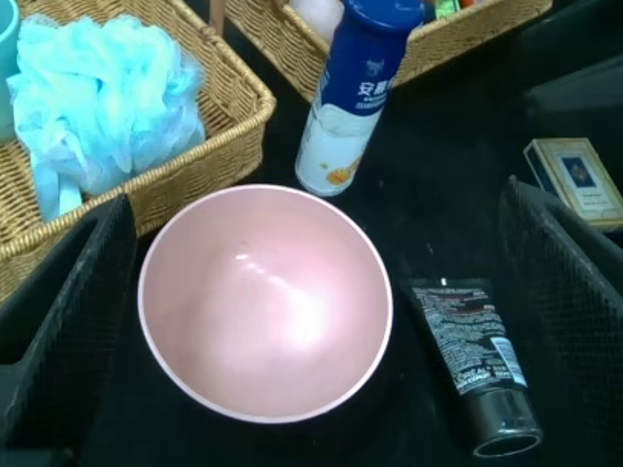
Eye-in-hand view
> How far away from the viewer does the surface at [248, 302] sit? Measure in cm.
34.6 cm
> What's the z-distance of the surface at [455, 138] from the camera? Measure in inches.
19.1 in
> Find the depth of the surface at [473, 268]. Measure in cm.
41.2 cm
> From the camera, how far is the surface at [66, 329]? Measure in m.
0.081 m
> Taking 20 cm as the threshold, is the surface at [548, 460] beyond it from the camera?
yes
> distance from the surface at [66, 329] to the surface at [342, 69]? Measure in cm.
26.7 cm
